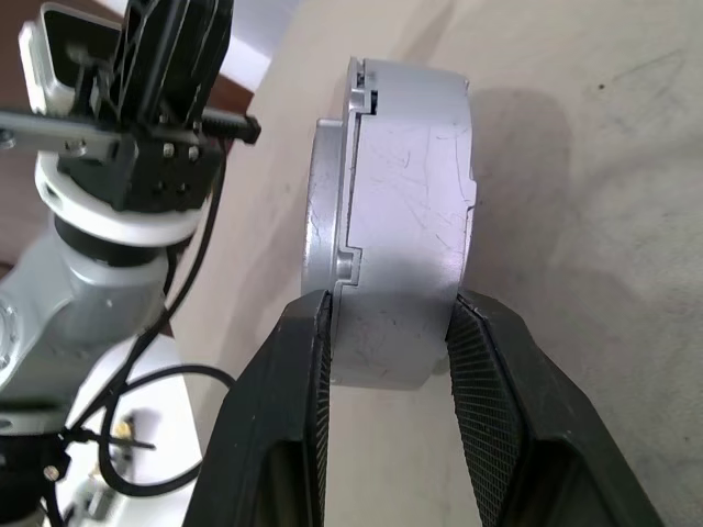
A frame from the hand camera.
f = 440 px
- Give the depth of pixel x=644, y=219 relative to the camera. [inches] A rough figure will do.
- ~4 inches.
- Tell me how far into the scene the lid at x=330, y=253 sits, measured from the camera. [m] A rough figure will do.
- ~0.09 metres.
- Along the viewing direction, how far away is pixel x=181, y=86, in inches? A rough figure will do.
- ~5 inches.
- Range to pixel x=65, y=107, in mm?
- ~157 millimetres.
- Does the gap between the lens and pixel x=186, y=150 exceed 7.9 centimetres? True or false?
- True.
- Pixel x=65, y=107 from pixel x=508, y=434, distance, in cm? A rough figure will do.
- ~18 centimetres.
